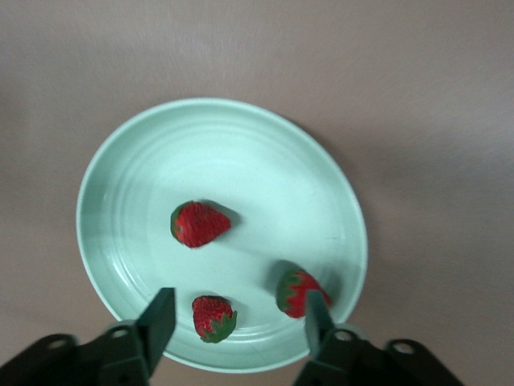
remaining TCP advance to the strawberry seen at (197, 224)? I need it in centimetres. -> approx. 4 cm
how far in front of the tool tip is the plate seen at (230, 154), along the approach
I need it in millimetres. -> approx. 48 mm
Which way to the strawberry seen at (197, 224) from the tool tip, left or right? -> left
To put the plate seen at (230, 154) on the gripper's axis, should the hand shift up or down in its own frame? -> up
